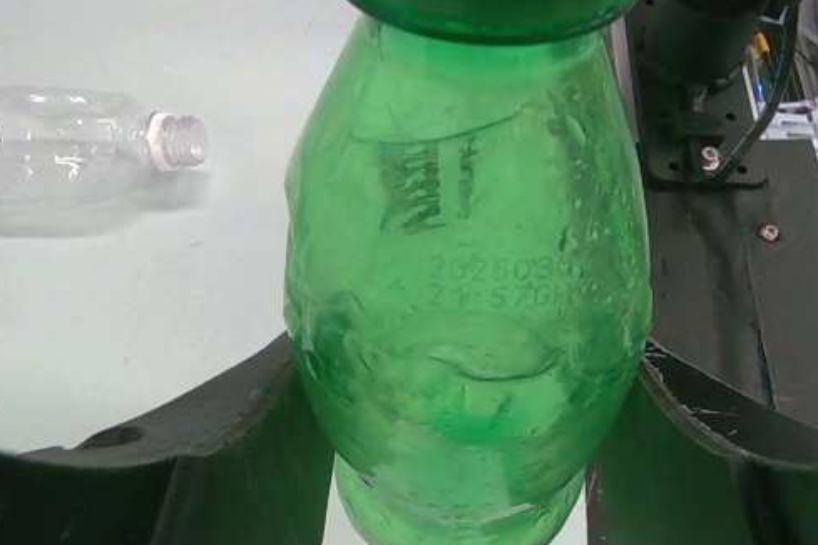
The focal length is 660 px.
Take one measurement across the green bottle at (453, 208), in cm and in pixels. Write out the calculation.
Physical size ~ 5.1 cm
Edges: (290, 208), (643, 208)
Apparent size = 643 - 290 = 353 px
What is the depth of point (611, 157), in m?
0.087
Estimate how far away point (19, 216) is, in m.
0.363
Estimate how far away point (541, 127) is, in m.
0.079
